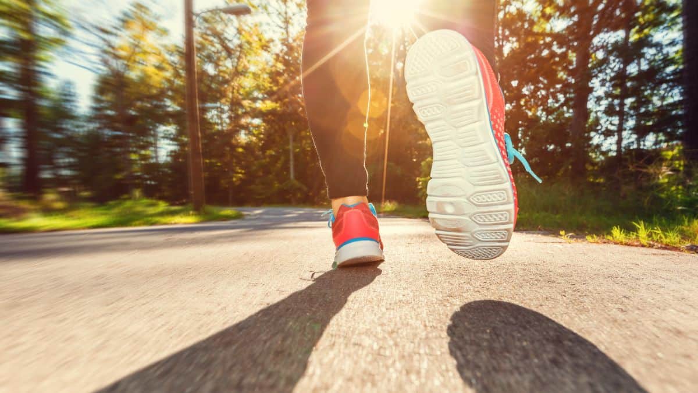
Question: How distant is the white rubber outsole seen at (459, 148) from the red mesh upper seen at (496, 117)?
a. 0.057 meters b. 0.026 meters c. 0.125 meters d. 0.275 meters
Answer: a

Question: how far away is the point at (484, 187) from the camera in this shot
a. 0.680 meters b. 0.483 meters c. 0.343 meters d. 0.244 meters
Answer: b

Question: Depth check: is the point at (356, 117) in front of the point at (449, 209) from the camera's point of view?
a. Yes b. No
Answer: b

